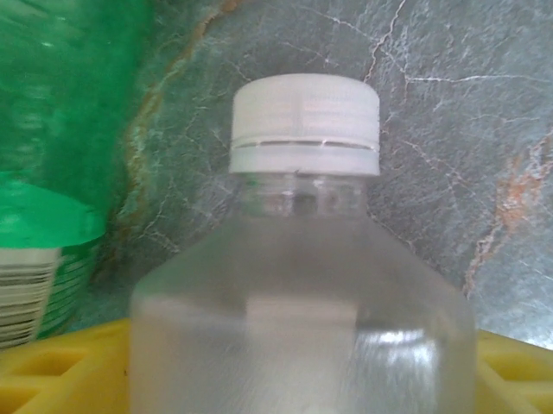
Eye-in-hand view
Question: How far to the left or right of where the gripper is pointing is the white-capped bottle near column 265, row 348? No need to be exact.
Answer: left by 2 mm

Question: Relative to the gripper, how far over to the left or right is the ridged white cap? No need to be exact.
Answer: right by 5 mm

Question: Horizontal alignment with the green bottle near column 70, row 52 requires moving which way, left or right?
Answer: left

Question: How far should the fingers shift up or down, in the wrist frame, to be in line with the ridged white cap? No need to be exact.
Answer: up by 56 mm

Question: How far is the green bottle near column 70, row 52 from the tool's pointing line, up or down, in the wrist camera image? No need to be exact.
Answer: up by 71 mm

